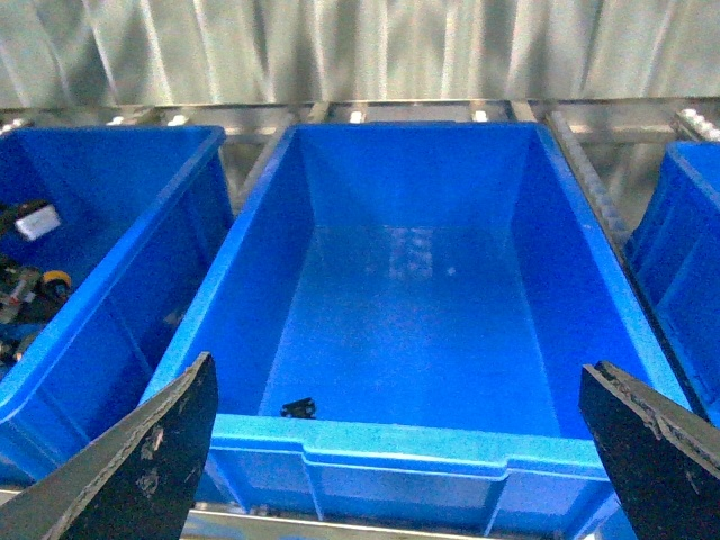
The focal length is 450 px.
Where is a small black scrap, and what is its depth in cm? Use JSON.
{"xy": [299, 408], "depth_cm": 47.8}
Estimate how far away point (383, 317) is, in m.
0.592
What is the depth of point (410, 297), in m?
0.623
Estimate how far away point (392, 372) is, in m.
0.522
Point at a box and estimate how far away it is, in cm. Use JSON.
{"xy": [394, 440], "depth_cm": 26.7}
